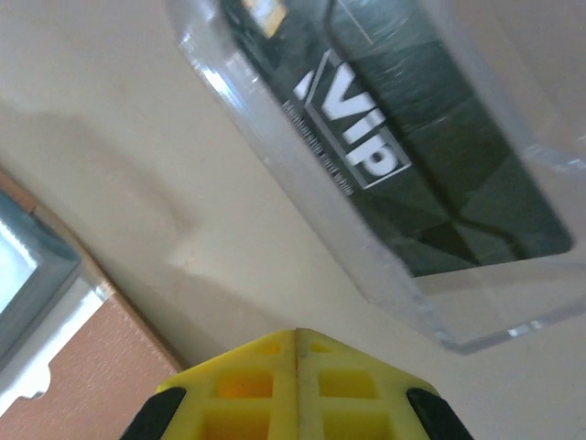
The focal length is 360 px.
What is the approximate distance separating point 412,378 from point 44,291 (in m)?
0.13

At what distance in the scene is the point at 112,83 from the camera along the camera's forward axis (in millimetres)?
116

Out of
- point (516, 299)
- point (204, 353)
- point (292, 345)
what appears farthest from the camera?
point (204, 353)

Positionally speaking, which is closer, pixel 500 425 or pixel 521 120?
pixel 521 120

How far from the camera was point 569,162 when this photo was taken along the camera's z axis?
0.10 meters

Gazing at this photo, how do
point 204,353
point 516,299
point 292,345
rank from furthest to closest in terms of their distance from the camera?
point 204,353 > point 516,299 > point 292,345

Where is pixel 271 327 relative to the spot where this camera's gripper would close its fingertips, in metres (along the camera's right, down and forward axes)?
(-0.008, 0.004, 0.033)

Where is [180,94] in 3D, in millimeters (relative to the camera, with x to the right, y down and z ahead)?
(-35, -40, 113)

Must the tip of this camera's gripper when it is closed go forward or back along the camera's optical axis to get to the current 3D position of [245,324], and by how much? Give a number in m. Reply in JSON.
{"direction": "forward", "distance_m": 0.034}

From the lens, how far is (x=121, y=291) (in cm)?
13.4

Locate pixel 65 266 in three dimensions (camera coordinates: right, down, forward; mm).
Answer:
(-80, 16, 127)

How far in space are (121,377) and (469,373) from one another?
0.12 meters

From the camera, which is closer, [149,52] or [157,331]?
[149,52]

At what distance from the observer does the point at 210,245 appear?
12.3 cm

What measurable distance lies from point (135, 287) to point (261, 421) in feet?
0.30

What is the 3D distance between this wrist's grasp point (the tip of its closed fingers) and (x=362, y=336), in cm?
3.7

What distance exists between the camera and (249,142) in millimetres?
113

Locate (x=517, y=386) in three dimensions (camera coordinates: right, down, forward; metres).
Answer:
(0.074, 0.055, 0.117)

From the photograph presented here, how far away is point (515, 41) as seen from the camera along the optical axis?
0.10 meters

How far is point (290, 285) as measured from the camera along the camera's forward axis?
0.12 metres

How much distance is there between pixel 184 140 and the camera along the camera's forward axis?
116mm

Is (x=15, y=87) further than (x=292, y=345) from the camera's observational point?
Yes

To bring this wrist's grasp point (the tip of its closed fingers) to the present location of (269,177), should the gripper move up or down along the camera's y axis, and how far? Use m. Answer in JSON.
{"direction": "up", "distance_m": 0.047}

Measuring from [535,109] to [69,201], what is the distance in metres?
0.15

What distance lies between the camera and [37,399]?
139mm

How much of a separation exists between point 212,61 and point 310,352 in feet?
0.29
